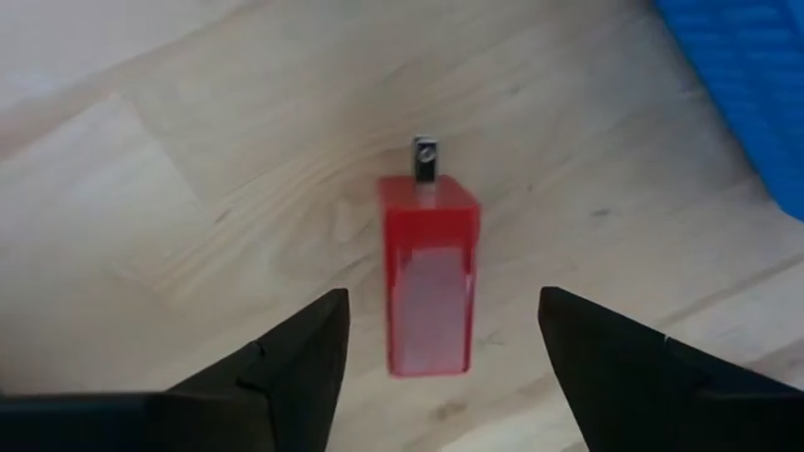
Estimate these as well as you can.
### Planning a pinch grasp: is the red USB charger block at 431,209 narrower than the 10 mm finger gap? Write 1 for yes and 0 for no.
0

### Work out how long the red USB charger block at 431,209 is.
80 mm

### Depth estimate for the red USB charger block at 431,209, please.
104 mm

